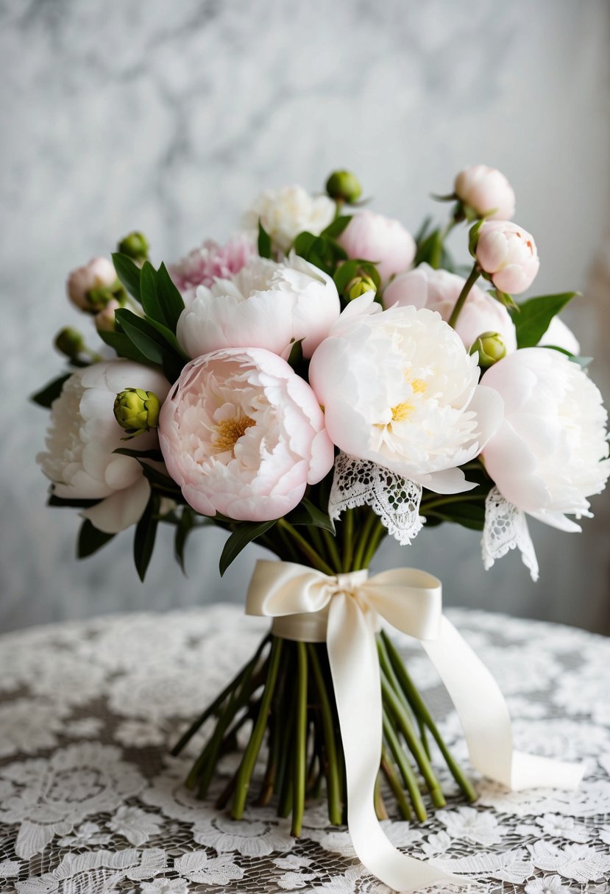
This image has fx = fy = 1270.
Query: I want to know how far the blush pink peony near (x=405, y=393) is from the camera.
Result: I'd say 0.738 meters.
Query: Tell me the distance from the viewpoint to the pink peony near (x=243, y=435).
Result: 0.743 meters, roughly.
Query: How far is the ribbon tail near (x=491, y=720) from where the picture was taken?
Result: Depth: 0.885 meters.
Query: What's the camera depth reading for the flower stem near (x=299, y=745)?
Result: Its depth is about 0.857 meters.
